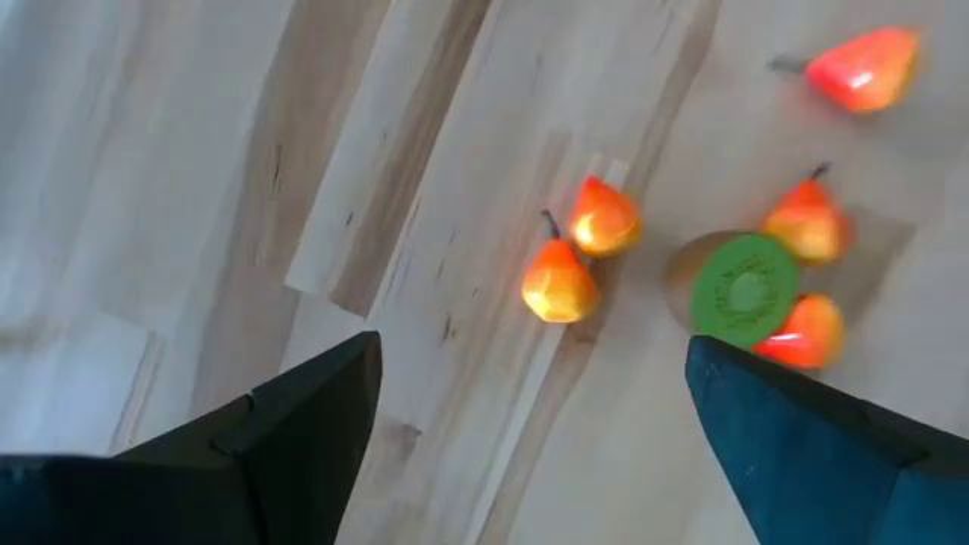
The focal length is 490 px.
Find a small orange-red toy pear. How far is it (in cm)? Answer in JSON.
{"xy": [863, 73], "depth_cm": 19.1}
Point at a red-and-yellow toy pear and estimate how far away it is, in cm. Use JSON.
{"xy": [607, 221], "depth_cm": 19.7}
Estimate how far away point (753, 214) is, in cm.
21.8
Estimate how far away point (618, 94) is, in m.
0.22
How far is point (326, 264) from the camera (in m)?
0.23
